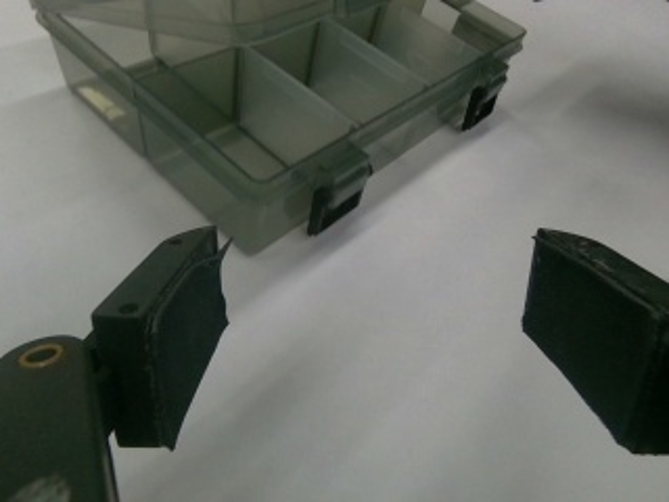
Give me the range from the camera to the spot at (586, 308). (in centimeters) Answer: 8.2 cm
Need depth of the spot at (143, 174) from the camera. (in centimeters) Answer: 18.4 cm
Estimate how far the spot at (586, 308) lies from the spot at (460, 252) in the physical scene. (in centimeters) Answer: 11.4 cm
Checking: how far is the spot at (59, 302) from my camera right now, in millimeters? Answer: 145 mm
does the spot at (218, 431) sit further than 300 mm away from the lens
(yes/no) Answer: No
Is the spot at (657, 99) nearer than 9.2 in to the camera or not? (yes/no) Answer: No
